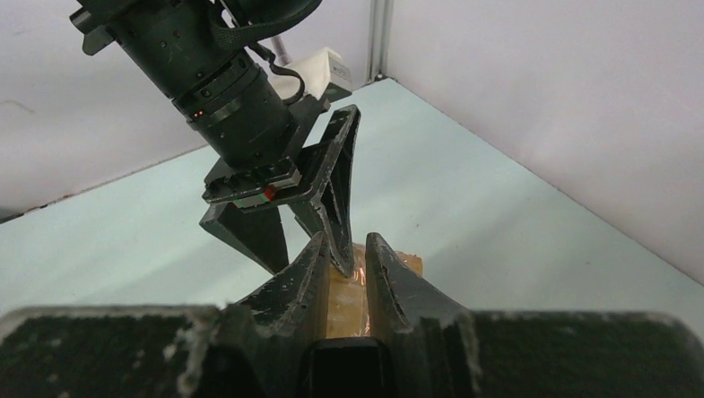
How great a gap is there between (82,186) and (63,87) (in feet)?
0.56

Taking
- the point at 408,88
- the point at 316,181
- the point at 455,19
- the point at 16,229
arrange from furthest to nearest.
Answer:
the point at 408,88
the point at 455,19
the point at 16,229
the point at 316,181

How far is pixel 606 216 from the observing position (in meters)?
0.56

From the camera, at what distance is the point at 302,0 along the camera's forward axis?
0.21 metres

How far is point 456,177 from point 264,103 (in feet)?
1.43

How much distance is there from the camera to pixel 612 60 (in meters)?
0.47

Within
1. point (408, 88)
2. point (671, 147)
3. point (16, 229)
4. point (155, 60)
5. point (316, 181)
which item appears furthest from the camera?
point (408, 88)

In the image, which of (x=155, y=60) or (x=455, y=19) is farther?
(x=455, y=19)

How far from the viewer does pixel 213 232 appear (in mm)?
279

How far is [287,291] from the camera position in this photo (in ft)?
0.29

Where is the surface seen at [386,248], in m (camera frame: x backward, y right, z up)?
(-0.123, 0.011, -0.016)

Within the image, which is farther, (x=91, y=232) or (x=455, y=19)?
(x=455, y=19)

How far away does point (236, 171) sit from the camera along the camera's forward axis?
25.3 cm

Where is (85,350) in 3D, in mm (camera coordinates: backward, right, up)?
(-33, -23, -13)

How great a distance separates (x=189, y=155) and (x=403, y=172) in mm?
345

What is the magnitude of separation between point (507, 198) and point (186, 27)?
0.51 m

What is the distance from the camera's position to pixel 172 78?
0.21m

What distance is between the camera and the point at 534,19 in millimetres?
529

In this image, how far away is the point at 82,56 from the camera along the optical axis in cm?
50.7

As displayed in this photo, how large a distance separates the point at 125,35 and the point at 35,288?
412 millimetres

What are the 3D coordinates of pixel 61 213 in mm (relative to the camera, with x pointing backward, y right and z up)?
(-529, -405, -21)

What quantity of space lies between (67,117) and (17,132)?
6.1cm

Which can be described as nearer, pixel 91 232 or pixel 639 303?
pixel 639 303
